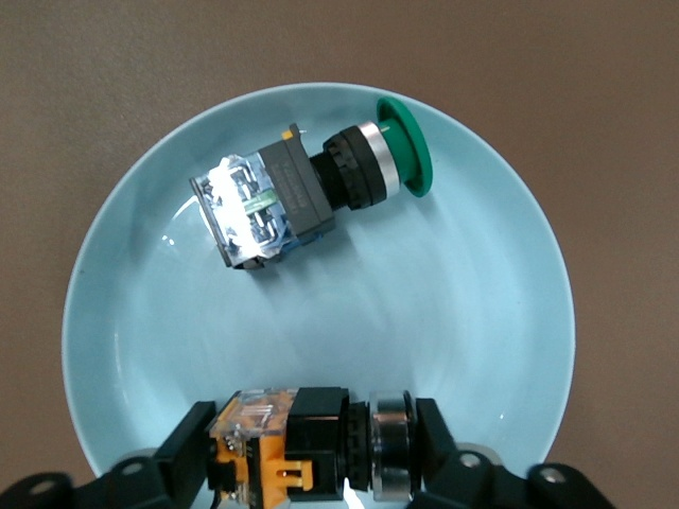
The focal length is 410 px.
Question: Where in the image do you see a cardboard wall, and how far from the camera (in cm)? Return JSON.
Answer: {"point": null, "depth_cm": null}

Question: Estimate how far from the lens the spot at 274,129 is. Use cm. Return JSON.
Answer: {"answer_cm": 15.8}

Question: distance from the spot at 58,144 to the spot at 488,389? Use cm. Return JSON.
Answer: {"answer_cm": 19.8}

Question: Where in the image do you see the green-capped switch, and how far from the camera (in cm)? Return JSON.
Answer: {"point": [308, 196], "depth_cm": 13.8}

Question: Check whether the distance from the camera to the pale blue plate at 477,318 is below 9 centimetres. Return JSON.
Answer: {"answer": false}

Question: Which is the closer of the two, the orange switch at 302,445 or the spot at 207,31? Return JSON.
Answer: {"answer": "orange switch at 302,445"}

